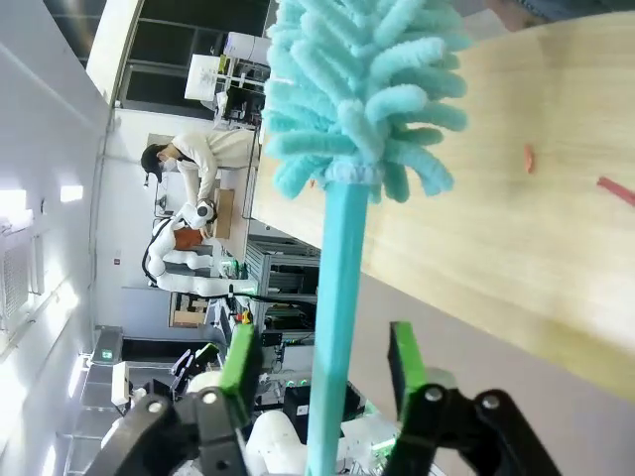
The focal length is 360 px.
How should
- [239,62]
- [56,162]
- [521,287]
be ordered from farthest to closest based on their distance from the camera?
[239,62] > [56,162] > [521,287]

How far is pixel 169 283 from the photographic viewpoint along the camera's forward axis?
7.766 ft

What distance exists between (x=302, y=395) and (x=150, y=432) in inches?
96.02

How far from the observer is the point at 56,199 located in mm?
3154

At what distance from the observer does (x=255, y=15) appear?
17.470ft

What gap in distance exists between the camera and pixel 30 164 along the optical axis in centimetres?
231.5

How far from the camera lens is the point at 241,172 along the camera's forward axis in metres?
2.38

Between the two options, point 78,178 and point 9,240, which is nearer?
point 9,240

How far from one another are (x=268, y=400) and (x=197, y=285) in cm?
128.8

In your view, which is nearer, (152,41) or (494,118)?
(494,118)

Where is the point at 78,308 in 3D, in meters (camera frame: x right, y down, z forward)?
(-3.467, 0.925, 4.398)

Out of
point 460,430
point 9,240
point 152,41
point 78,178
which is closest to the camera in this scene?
point 460,430

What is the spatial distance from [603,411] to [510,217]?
0.41 m

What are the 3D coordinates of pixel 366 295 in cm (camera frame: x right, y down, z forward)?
(12.9, 13.0, 93.1)

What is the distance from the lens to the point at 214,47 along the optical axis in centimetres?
532.4

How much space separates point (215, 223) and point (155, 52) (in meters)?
4.45

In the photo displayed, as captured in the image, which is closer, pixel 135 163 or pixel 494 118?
pixel 494 118

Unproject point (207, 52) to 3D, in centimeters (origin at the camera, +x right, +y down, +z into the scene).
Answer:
(-185.5, -328.4, 532.7)

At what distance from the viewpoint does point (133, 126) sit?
17.255ft

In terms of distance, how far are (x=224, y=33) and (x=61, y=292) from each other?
476.4cm

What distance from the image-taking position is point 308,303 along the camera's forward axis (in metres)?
2.45

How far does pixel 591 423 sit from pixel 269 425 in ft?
2.51

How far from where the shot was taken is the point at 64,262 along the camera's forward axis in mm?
3640
